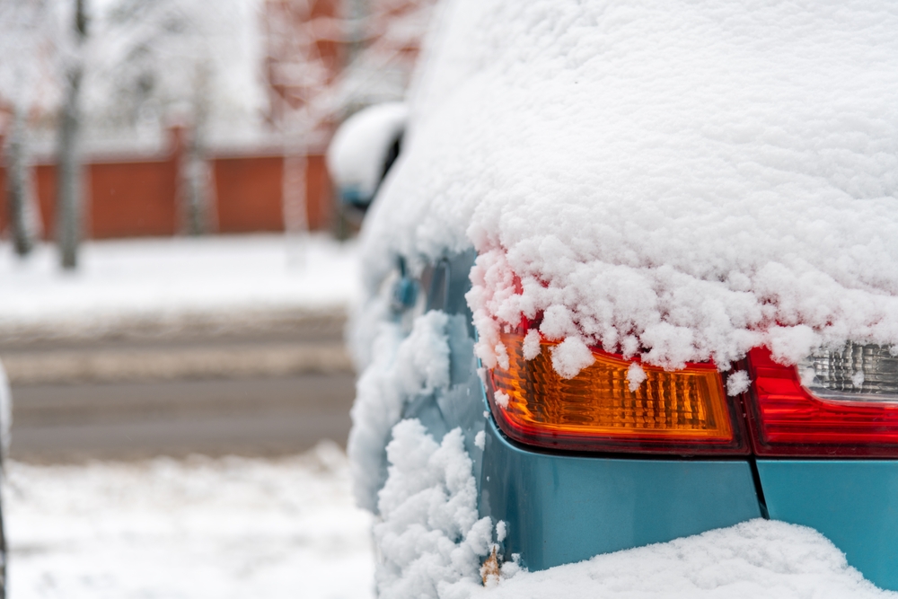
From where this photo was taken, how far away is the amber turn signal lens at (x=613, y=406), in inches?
36.0 in.
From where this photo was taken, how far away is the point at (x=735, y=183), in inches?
36.4 in.
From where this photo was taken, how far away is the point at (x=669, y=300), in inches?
35.4 in.
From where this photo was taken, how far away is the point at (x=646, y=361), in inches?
35.5 in.
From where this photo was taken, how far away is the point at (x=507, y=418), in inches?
37.0 in.
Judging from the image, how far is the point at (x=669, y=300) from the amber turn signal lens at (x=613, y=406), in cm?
10.1 cm.
